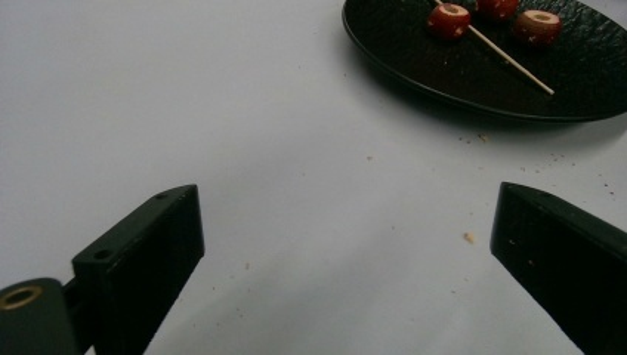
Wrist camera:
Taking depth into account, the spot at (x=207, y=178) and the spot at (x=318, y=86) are 10 cm apart.
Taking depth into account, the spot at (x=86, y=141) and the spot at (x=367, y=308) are 17 cm apart.
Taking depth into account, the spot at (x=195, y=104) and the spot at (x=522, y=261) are 18 cm apart.
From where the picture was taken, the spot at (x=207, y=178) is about 16 cm away.
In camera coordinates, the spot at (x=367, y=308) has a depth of 12 cm.
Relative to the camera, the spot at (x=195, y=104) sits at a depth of 19 cm.
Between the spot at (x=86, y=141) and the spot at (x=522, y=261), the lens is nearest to the spot at (x=522, y=261).
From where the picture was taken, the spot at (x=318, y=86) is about 21 cm away.
